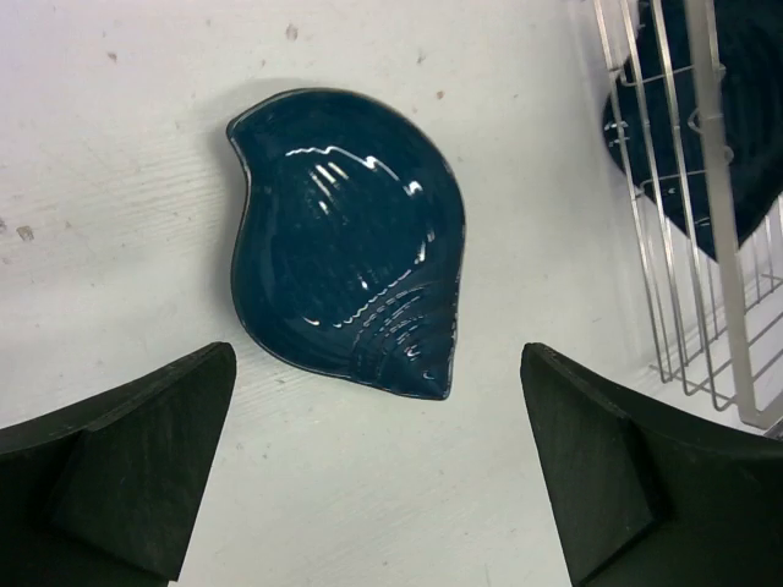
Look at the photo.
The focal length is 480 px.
Query: Robot, is the shell-shaped dark blue plate at pixel (351, 237) under 9.2cm from your finger tips?
Result: no
